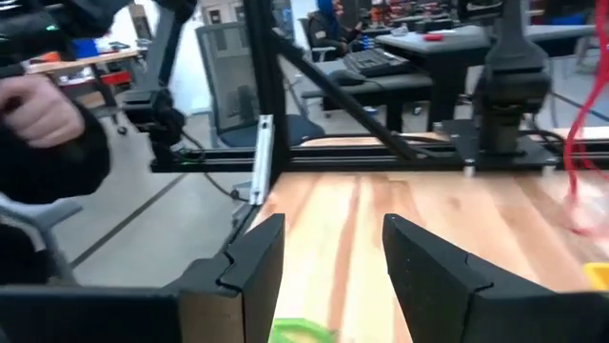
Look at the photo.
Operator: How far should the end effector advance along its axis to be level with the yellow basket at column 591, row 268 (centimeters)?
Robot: 9.2 centimeters
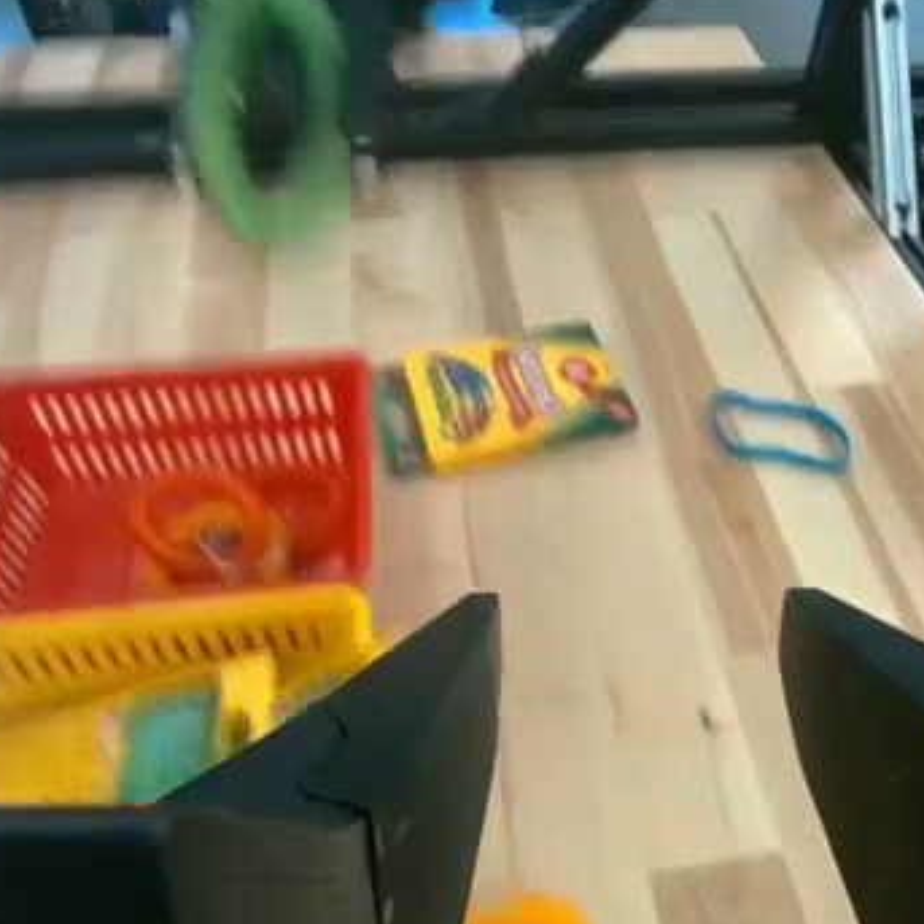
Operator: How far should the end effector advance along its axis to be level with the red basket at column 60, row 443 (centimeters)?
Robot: 24.5 centimeters
